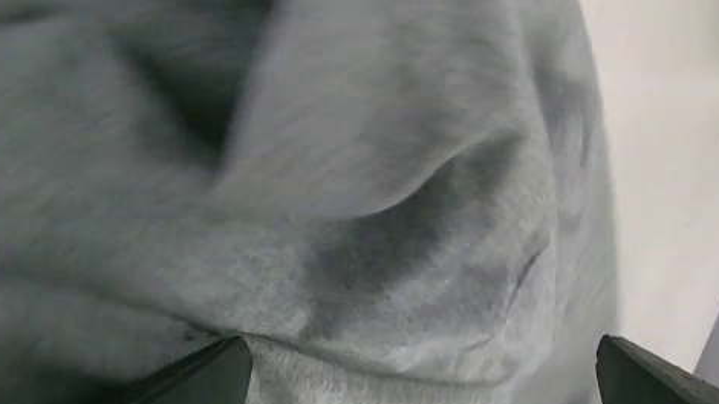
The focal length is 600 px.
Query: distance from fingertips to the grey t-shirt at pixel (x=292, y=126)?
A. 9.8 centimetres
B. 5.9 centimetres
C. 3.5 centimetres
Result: B
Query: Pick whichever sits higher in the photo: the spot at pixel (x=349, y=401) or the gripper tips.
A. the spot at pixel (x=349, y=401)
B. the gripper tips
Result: B
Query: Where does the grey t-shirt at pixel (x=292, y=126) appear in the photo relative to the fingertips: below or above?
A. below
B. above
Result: B
